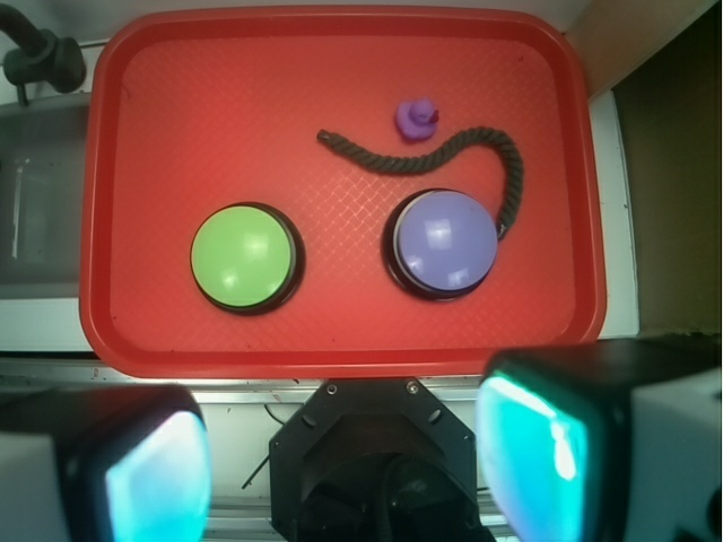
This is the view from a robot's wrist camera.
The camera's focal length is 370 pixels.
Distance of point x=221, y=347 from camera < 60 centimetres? yep
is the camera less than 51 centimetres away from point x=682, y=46 yep
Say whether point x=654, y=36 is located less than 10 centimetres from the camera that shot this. nope
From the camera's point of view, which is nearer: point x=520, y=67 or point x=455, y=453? point x=455, y=453
